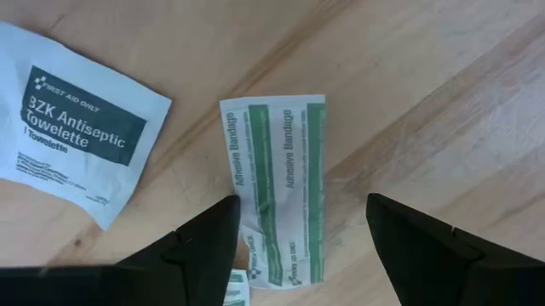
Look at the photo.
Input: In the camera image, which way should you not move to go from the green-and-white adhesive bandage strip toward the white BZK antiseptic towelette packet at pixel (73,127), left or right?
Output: right
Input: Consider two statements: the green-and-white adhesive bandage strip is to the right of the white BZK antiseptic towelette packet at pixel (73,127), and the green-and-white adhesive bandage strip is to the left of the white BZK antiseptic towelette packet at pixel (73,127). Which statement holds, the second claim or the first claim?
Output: the first claim
